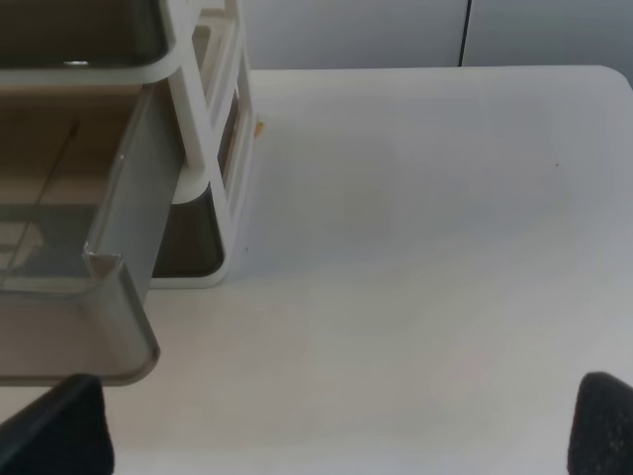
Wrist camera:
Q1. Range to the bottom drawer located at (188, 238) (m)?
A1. 0.44

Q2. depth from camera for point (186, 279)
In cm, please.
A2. 46

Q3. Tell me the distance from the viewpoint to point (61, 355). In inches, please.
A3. 12

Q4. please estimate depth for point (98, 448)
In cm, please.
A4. 11

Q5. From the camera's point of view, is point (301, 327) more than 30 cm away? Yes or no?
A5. yes

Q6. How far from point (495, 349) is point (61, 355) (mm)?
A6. 284

